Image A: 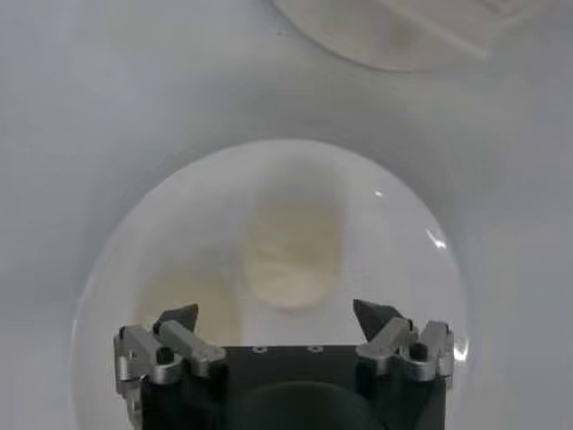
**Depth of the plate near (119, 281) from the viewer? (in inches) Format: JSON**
{"result_in": 10.1}

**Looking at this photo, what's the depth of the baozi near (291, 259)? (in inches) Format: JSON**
{"result_in": 12.0}

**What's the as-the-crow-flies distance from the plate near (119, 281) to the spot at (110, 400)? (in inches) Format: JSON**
{"result_in": 3.3}

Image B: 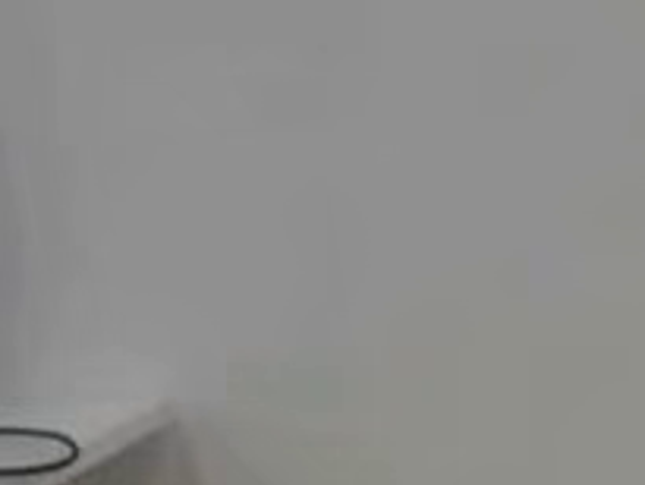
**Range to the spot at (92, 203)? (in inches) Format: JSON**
{"result_in": 31.4}

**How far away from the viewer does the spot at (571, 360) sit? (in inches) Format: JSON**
{"result_in": 27.2}

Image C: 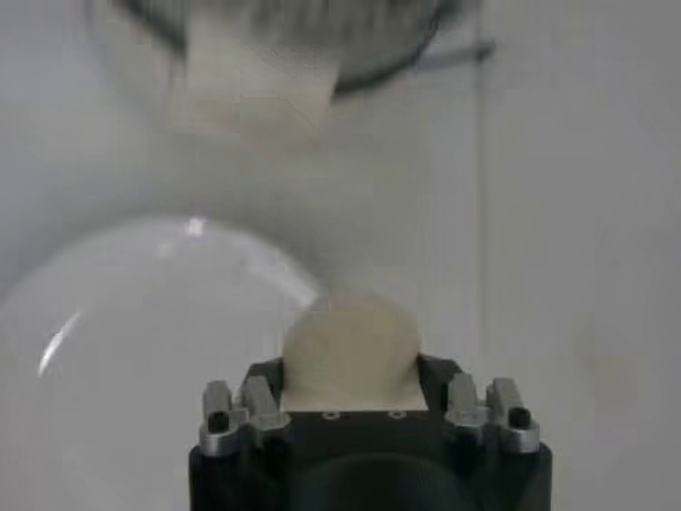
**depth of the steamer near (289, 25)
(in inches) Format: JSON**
{"result_in": 9.4}

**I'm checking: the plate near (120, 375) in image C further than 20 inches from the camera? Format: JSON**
{"result": false}

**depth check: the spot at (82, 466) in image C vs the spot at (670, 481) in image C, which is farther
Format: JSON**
{"result": "spot at (670, 481) in image C"}

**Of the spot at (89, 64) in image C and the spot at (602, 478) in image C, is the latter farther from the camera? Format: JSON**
{"result": true}

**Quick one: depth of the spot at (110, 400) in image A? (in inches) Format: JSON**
{"result_in": 10.1}

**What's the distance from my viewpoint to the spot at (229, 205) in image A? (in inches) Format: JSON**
{"result_in": 11.1}

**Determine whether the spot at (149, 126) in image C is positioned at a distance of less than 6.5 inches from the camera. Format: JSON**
{"result": false}

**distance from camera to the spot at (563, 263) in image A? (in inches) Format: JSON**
{"result_in": 15.7}

